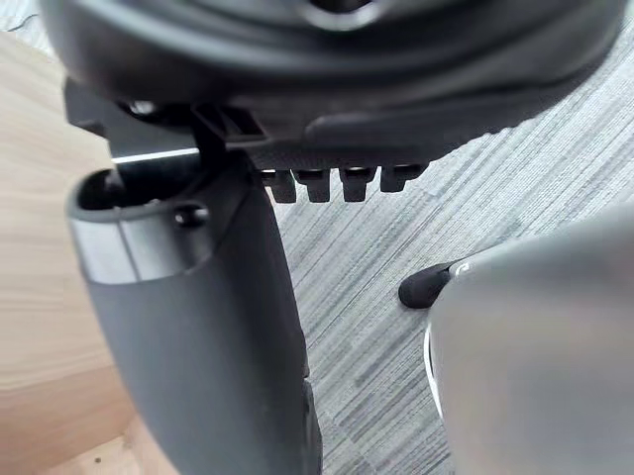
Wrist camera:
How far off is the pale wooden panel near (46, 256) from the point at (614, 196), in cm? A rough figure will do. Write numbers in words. eighty-three centimetres
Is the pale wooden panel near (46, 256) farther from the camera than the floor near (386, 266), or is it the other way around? the floor
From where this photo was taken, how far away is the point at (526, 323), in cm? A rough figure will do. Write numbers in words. sixteen centimetres
